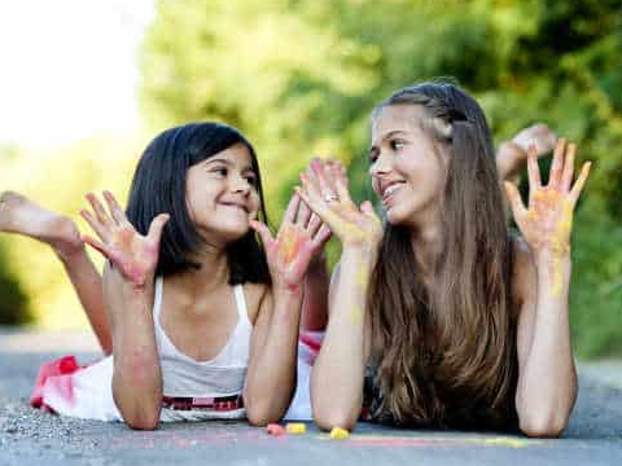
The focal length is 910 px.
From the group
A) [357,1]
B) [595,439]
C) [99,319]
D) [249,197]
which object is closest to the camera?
[595,439]

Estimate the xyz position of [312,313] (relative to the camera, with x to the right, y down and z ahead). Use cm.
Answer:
(1, 36, 408)

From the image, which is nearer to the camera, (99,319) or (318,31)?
(99,319)

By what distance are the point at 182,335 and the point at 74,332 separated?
11984mm

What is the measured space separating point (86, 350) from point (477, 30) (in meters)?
5.20

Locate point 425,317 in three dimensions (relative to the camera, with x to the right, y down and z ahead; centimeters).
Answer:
(39, 29, 306)

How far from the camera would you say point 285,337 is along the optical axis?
10.0ft

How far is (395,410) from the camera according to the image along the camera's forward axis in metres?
3.02

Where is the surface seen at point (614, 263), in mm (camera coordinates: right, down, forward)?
(2578, 258, 7649)

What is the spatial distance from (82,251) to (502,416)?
2.14 metres

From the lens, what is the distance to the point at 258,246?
3.55 meters

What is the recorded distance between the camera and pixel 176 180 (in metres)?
3.32

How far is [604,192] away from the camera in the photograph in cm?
898

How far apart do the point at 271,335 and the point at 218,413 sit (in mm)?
488

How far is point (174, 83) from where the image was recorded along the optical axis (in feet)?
55.2

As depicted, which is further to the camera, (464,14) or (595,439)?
(464,14)

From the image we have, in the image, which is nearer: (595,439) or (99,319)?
(595,439)

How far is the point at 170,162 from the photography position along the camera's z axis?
3340 millimetres

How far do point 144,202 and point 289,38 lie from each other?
920 cm

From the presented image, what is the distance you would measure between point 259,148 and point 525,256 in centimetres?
1024

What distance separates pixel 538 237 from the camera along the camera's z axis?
2729 mm

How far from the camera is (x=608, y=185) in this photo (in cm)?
894

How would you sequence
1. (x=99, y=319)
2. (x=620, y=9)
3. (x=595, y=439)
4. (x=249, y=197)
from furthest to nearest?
(x=620, y=9) → (x=99, y=319) → (x=249, y=197) → (x=595, y=439)
